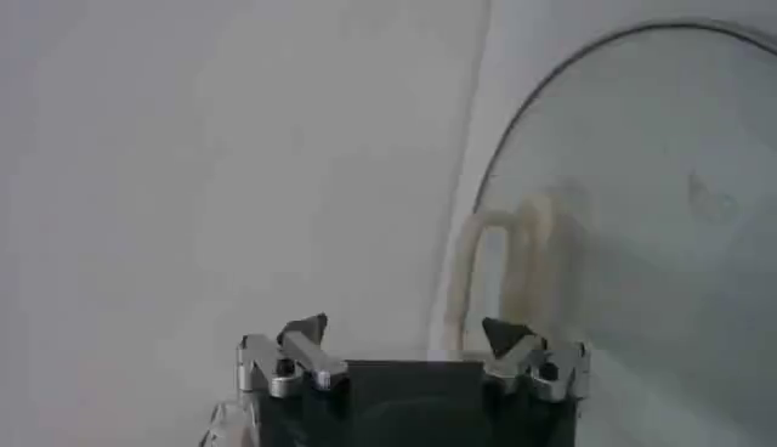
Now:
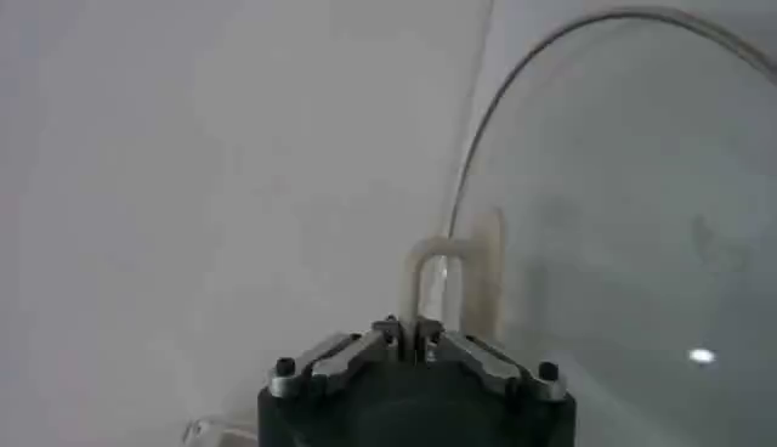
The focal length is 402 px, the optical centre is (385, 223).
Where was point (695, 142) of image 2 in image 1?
[689, 107]
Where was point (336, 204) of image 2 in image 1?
[347, 193]
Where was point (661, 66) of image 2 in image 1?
[655, 41]
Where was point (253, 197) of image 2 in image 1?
[267, 189]
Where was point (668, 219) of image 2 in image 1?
[667, 178]
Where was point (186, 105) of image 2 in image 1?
[200, 102]
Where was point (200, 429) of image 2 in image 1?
[227, 410]
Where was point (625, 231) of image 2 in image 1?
[629, 194]
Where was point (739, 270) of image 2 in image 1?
[733, 216]
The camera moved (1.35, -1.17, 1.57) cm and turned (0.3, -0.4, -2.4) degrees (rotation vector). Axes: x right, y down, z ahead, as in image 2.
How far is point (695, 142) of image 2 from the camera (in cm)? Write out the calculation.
Same point in image 1: (689, 107)
Lens distortion: small
Corrected for the turn = (689, 107) rotated by (-0.3, 0.4, 2.4) degrees = (698, 122)
Disparity in y = 122 − 142 = -20 px
Pixels from centre = 122 − 223 = -101 px
Depth = (focal length × move down − pixels from centre × move ahead) / disparity = (402 × (-1.17) − (-101) × 1.57) / (-20) = (-470.34 − (-158.57)) / (-20) = -311.77 / (-20) = 15.6 cm
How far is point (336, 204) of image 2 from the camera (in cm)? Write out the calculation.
Same point in image 1: (347, 193)
Lens distortion: small
Corrected for the turn = (347, 193) rotated by (-0.3, 0.4, 2.4) degrees = (351, 194)
Disparity in x = 351 − 336 = 15 px
Pixels from centre = 351 − 385 = -34 px
Depth = (focal length × move right − pixels from centre × move ahead) / disparity = (402 × 1.35 − (-34) × 1.57) / 15 = (542.7 − (-53.38)) / 15 = 596.08 / 15 = 39.7 cm
